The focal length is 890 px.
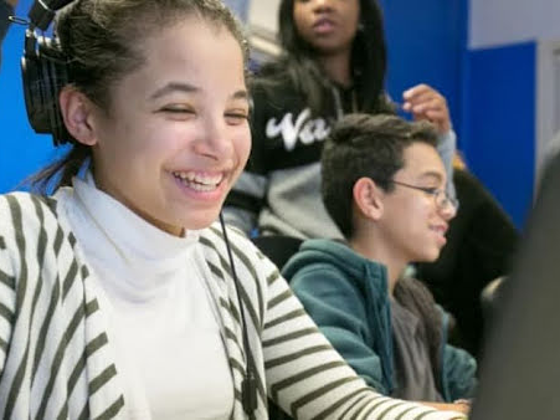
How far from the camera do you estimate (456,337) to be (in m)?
2.05

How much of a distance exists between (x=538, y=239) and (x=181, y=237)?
66 cm

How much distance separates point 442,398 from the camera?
1502 mm

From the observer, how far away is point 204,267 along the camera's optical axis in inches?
39.2

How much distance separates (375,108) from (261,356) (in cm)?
98

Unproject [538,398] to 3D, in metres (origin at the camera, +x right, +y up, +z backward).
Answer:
(0.09, -0.07, -0.33)

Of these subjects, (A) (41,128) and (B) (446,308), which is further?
(B) (446,308)

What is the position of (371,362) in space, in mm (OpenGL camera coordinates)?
(132, -219, -1283)

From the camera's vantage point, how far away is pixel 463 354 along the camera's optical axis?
1605 millimetres

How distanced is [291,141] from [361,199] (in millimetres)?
187

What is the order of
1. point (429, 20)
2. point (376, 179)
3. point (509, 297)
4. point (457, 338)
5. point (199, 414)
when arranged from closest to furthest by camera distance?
point (509, 297), point (199, 414), point (376, 179), point (457, 338), point (429, 20)

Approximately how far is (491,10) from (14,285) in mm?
3992

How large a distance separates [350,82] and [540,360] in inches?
62.3

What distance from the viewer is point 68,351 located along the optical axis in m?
0.80

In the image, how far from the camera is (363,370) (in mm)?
1261

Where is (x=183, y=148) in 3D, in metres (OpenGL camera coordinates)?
(-0.10, 0.06, -0.90)

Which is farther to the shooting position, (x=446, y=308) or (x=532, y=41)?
(x=532, y=41)

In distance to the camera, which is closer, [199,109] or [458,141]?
[199,109]

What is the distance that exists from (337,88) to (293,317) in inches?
35.0

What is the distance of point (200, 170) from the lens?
0.91 metres

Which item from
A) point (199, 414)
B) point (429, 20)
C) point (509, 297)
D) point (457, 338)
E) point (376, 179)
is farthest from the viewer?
point (429, 20)

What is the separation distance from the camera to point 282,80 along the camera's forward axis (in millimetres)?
1802

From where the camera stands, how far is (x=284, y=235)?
1661 millimetres
